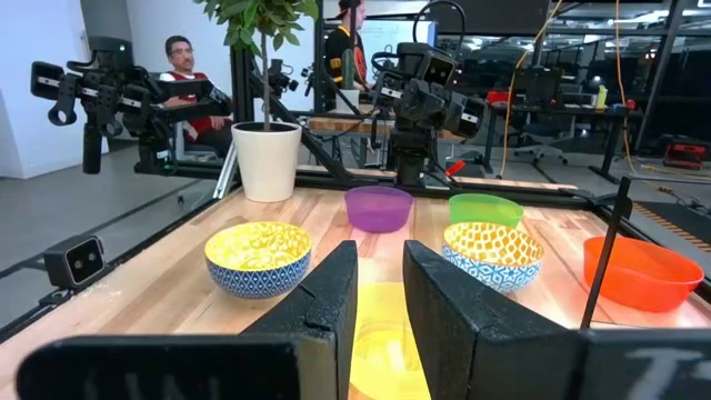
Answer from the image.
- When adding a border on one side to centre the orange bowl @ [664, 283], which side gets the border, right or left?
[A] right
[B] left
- A
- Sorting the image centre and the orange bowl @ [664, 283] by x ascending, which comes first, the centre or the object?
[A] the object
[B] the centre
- B
